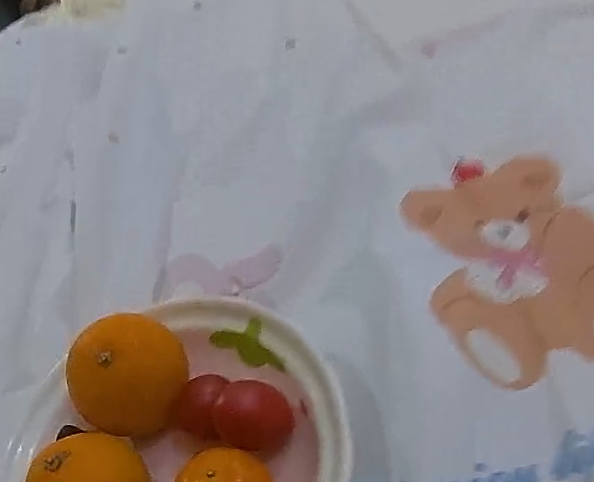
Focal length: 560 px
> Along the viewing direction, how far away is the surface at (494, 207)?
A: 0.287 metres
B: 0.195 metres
A
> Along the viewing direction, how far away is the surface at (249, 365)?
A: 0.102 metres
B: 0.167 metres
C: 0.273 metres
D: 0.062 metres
C
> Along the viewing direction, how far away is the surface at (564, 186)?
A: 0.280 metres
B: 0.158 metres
A
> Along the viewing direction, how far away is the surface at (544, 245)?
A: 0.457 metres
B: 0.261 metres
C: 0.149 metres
B
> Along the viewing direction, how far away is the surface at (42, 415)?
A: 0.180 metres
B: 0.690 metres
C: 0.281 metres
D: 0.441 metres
C
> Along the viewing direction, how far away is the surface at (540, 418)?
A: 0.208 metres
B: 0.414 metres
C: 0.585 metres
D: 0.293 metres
A
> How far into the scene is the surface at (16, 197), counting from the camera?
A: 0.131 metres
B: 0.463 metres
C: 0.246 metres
B
